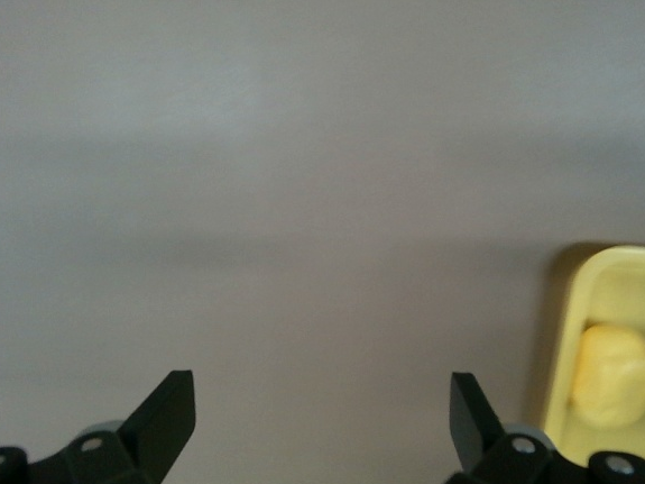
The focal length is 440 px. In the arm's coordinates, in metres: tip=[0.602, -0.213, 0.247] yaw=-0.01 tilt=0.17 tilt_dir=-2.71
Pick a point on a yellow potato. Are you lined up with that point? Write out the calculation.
Yellow potato: pixel (617, 363)
Where the gripper would land: (380, 260)
Offset right in the image ≈ 0.200 m
Offset up in the image ≈ -0.080 m
Image right, in the arm's axes = (cos(yaw), sin(yaw)) = (cos(-0.01), sin(-0.01)) = (1.000, -0.010)
Image up, in the arm's axes = (-sin(yaw), cos(yaw)) = (0.010, 1.000)
Move = offset right × image right + offset up × image up = 0.200 × (1.000, -0.010) + (-0.080) × (0.010, 1.000) = (0.199, -0.082) m
New position = tip + move = (0.602, -0.213) + (0.199, -0.082) = (0.801, -0.295) m
Length of the move = √(0.199² + (-0.082)²) = 0.215 m
Lined up (within 0.02 m)? 0.215 ≥ 0.02, so no
